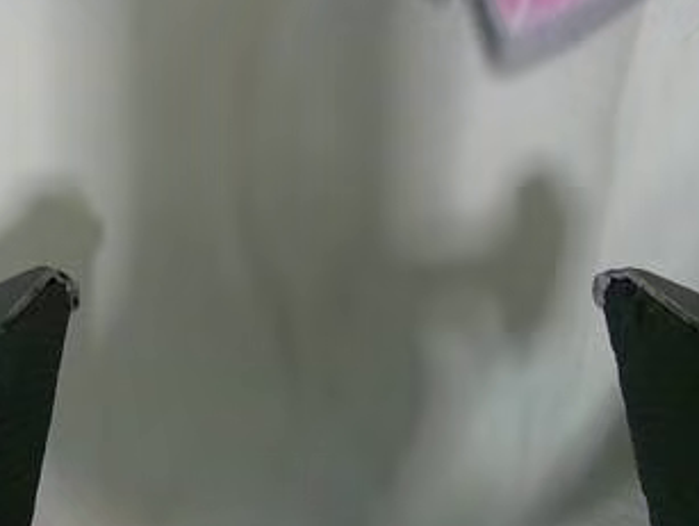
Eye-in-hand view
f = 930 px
- Does the gap between the lens and the point at (686, 404) exceed 20 centimetres? Yes or no?
- no
- Give me the depth of the point at (693, 499). Round it. Write numbers in words.
- ten centimetres
- distance the point at (693, 499) and the point at (686, 404)
Round it. Write numbers in words.
- one centimetre
